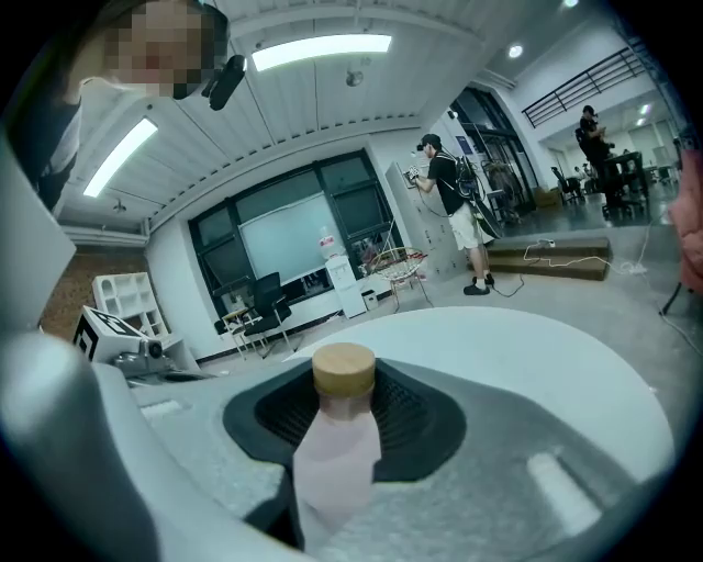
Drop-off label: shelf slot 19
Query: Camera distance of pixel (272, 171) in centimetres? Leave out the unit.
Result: 247
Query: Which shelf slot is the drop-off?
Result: Slot 19.
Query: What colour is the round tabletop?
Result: The round tabletop is white.
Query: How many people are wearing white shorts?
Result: One person is wearing white shorts.
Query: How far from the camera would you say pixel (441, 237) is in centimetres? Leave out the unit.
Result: 216
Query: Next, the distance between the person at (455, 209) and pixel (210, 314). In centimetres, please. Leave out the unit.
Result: 389
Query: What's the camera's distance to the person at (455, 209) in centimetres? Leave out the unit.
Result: 143
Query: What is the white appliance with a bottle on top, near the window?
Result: A water dispenser.
